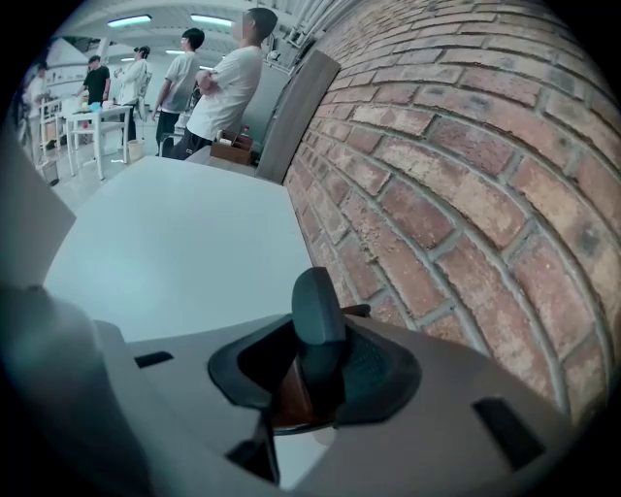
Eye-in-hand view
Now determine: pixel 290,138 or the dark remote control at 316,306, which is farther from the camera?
Pixel 290,138

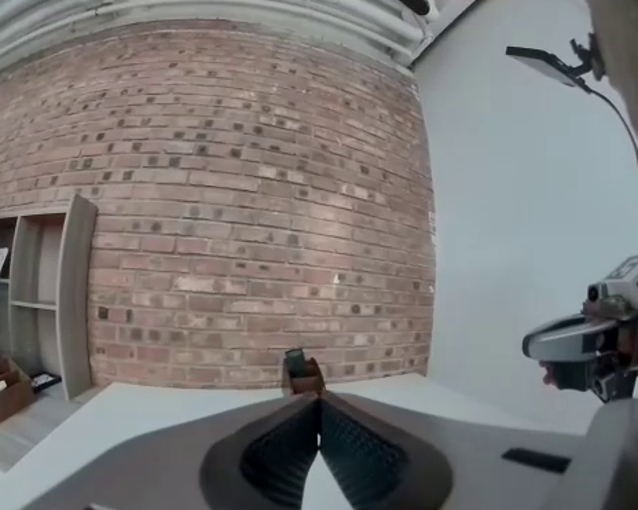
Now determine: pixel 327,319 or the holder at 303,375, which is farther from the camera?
Pixel 327,319

